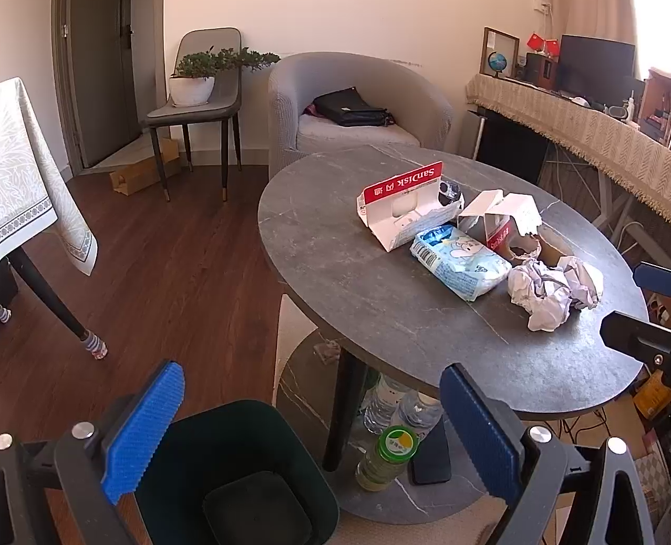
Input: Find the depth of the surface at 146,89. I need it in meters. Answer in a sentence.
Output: Seen from the camera, the surface at 146,89 lies at a depth of 2.132 meters.
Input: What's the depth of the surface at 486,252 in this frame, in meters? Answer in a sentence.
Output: Along the camera's viewing axis, the surface at 486,252 is 0.245 meters out.
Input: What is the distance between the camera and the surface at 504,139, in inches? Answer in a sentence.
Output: From the lens, the surface at 504,139 is about 57.1 inches away.
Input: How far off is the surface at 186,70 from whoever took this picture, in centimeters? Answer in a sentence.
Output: In camera coordinates, the surface at 186,70 has a depth of 107.0 centimeters.
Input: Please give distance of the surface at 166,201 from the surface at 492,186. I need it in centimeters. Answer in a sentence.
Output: Going straight from the surface at 166,201 to the surface at 492,186 covers 144.4 centimeters.
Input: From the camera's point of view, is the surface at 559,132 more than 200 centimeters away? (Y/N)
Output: N.
